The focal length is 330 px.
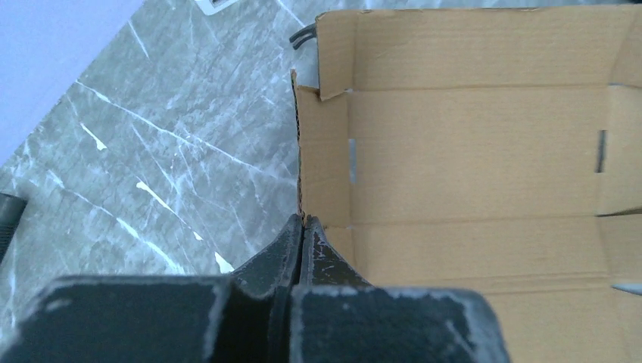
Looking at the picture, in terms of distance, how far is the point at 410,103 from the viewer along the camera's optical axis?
0.747 ft

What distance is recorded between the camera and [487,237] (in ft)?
0.766

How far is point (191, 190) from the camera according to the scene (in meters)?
0.307

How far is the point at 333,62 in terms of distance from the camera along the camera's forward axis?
20.8cm

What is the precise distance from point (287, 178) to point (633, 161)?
25.8 centimetres

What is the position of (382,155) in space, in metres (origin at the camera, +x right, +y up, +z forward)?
(0.044, 0.020, 0.231)

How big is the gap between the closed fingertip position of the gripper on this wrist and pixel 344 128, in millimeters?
95

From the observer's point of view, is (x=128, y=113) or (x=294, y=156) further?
(x=128, y=113)

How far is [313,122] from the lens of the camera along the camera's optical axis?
203mm

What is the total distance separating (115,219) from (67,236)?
2.19 inches

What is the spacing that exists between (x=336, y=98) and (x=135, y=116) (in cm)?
23.9

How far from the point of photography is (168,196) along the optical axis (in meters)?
0.311

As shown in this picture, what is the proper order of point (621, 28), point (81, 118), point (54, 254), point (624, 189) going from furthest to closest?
point (81, 118) > point (54, 254) > point (624, 189) > point (621, 28)

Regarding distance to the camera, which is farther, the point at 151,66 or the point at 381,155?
the point at 151,66

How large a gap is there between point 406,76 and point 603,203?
169 mm

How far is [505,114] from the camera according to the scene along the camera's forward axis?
23.1cm

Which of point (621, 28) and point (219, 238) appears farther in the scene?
point (219, 238)

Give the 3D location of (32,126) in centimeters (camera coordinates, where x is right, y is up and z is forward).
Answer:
(-32.5, 6.4, 36.5)

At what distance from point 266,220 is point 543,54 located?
0.782 ft

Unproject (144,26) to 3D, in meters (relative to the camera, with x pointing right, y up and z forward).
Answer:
(-0.200, 0.179, 0.370)

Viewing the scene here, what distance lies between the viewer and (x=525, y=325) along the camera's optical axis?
22.0 centimetres

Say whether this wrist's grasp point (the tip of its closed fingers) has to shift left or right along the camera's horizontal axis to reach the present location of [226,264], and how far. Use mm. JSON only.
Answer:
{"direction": "left", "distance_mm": 75}

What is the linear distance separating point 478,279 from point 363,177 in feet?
0.353

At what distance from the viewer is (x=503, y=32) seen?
207 millimetres

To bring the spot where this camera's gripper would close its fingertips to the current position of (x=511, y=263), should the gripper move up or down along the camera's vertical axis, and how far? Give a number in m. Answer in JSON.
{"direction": "down", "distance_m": 0.039}

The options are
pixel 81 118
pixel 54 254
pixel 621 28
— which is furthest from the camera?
pixel 81 118

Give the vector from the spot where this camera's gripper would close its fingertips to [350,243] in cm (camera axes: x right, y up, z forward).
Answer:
(2.7, -2.5, 7.9)
